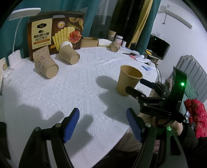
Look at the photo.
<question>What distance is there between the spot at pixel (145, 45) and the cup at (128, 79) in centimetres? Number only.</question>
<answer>109.3</answer>
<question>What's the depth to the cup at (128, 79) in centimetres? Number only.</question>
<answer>19.9</answer>
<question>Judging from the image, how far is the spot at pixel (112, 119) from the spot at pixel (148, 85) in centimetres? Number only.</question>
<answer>15.6</answer>
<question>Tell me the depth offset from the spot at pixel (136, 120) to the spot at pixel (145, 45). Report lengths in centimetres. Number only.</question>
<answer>84.4</answer>
